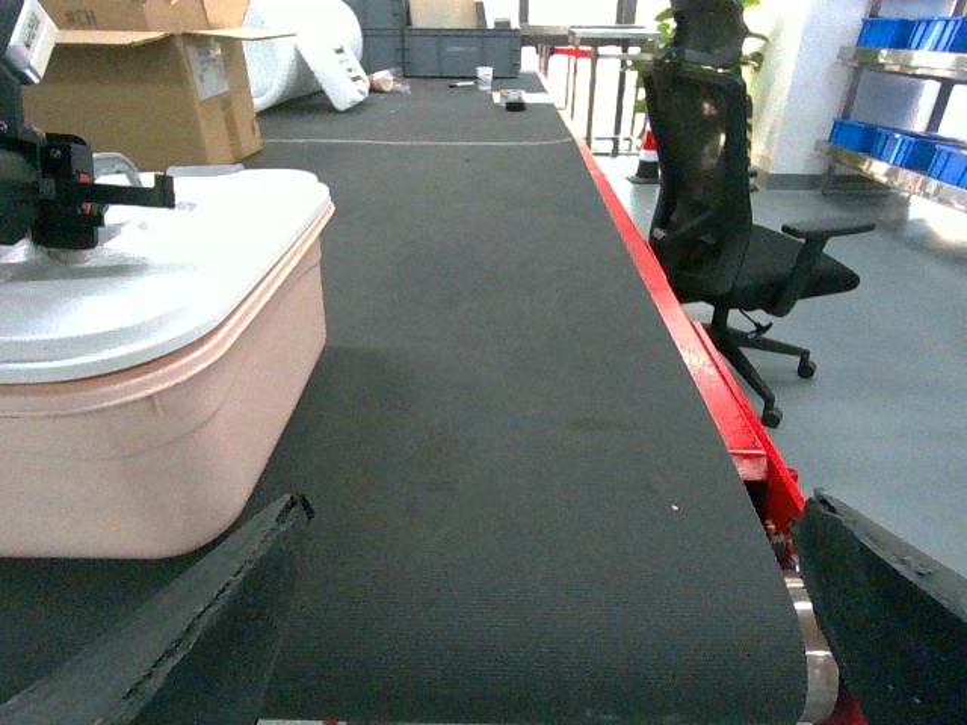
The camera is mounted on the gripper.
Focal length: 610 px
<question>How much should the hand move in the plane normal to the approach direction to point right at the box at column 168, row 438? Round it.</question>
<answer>Left 17 centimetres, down 11 centimetres.</answer>
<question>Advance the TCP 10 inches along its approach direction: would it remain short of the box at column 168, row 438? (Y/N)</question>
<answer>N.</answer>
